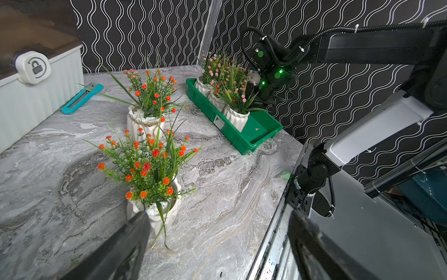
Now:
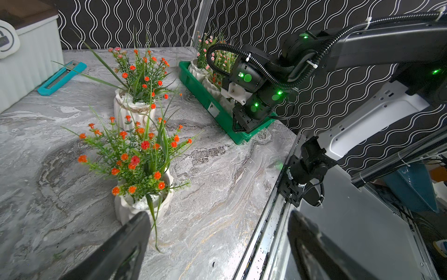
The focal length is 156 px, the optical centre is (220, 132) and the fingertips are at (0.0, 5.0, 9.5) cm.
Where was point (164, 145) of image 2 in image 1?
[172, 154]
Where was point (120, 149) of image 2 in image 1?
[133, 158]
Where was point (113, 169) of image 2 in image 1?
[127, 176]
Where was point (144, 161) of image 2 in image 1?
[154, 168]
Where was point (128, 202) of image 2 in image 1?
[140, 209]
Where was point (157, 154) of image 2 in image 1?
[166, 162]
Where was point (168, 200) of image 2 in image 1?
[176, 207]
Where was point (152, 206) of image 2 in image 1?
[162, 214]
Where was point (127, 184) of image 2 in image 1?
[139, 190]
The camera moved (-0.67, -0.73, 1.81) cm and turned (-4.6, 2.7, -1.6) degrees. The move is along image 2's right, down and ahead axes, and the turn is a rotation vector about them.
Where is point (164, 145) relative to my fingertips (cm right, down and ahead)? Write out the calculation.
Same point in image 1: (172, 154)
Lens distortion: small
Without the rotation = (172, 154) rotated by (4.6, -2.7, 1.6) degrees = (164, 140)
Parallax in y = 140 - 145 = -5 px, too small to triangulate
Depth ≈ 21.5 cm
Right of the camera = (x - centre x) · depth / focal length = (164 - 220) · 21.5 / 156 = -7.7 cm
Down from the camera = (y - centre y) · depth / focal length = (145 - 132) · 21.5 / 156 = 1.8 cm
Offset = (right, down, depth) - fingertips = (-7.7, 1.8, 21.5) - (0.0, 5.0, 9.5) = (-7.7, -3.2, 12.0) cm
If I closed now, would that point be between the fingertips? no
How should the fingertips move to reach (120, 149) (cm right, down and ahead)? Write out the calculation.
Same point in image 1: (133, 158)
Lens distortion: small
Without the rotation = (133, 158) rotated by (4.6, -2.7, 1.6) degrees = (123, 143)
Parallax in y = 143 - 149 = -6 px, too small to triangulate
Depth ≈ 19.7 cm
Right of the camera = (x - centre x) · depth / focal length = (120 - 220) · 19.7 / 156 = -12.6 cm
Down from the camera = (y - centre y) · depth / focal length = (149 - 132) · 19.7 / 156 = 2.1 cm
Offset = (right, down, depth) - fingertips = (-12.6, 2.1, 19.7) - (0.0, 5.0, 9.5) = (-12.6, -2.9, 10.2) cm
If I closed now, would that point be between the fingertips? no
